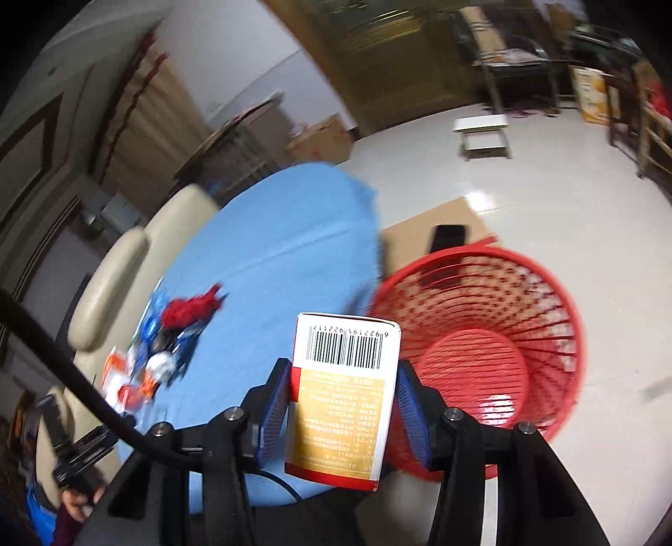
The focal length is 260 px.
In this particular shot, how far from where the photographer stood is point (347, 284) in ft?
0.899

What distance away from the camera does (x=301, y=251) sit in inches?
13.57

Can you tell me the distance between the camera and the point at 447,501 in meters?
0.041

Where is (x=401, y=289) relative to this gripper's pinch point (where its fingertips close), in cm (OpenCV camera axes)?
(7.1, -4.4, 16.9)

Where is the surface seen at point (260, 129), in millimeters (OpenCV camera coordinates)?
(-669, -1399, 1777)

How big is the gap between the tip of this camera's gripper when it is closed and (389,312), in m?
0.185

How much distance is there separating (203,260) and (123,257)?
0.464 meters

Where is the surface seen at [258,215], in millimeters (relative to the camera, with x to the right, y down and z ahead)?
(-179, -177, 533)

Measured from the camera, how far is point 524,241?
0.789 meters

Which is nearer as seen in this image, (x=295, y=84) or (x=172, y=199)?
(x=172, y=199)

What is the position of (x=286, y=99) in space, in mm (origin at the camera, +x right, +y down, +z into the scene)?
(-524, -1925, 1963)

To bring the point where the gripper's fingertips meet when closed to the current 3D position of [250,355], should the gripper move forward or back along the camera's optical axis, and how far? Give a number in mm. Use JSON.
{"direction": "forward", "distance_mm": 150}

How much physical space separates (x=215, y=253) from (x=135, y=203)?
4.486 meters

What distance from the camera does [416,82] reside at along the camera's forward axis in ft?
5.442

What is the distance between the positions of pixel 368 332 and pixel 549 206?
1.188 metres

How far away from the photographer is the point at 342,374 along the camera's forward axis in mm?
100

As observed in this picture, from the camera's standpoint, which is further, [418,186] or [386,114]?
[386,114]

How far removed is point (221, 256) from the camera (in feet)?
1.708

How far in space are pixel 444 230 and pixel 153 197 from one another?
4.409 metres

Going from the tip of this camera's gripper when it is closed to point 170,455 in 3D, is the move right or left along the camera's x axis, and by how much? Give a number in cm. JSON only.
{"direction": "left", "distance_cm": 4.9}

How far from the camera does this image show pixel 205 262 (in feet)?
1.868

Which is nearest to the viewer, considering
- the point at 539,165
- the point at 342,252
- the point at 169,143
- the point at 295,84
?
the point at 342,252

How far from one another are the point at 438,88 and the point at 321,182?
7.380 feet

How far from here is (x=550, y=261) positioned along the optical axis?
688 mm

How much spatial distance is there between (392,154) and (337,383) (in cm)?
199.3

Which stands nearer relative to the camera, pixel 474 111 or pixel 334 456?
pixel 334 456

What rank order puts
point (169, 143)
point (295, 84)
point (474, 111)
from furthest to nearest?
point (169, 143), point (295, 84), point (474, 111)
